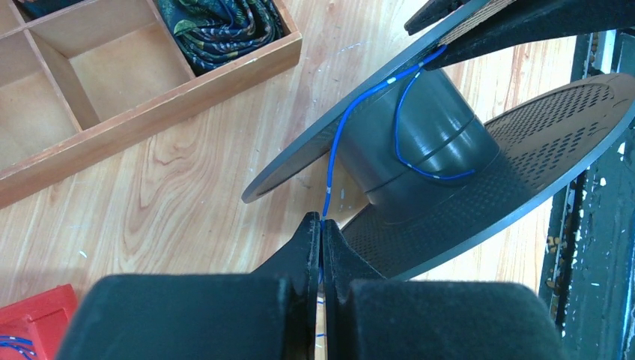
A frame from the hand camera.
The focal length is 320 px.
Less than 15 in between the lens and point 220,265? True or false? true
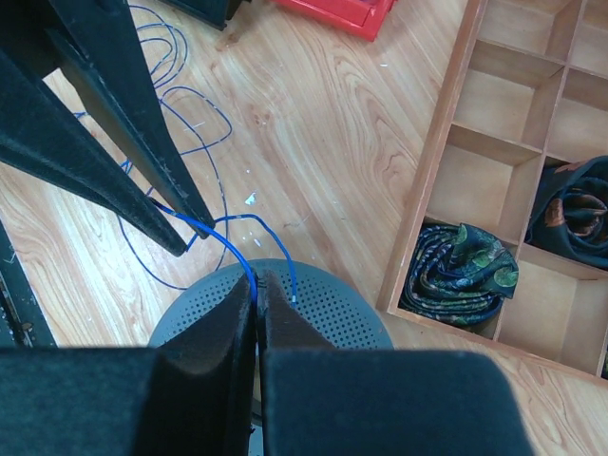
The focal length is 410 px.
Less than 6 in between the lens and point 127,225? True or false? false
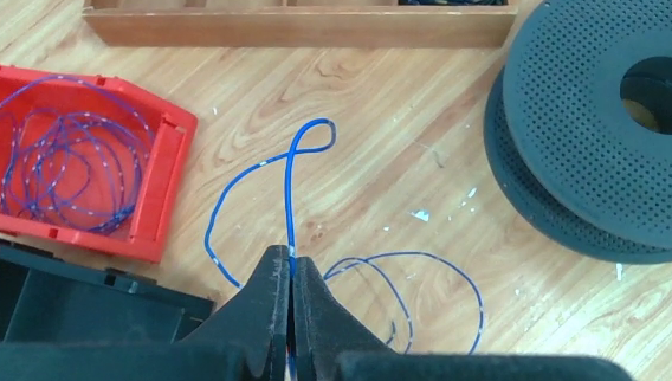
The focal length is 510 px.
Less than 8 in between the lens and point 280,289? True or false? true
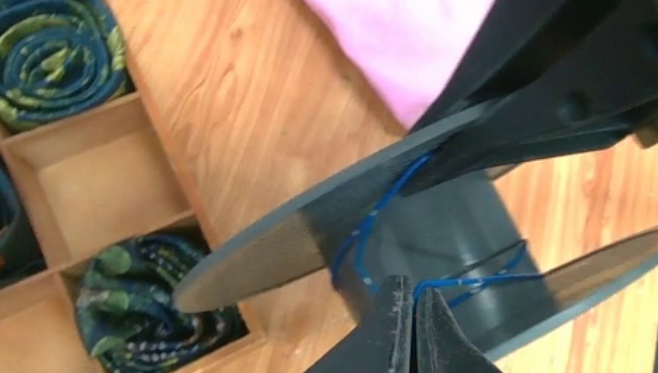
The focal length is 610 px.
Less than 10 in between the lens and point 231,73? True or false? false
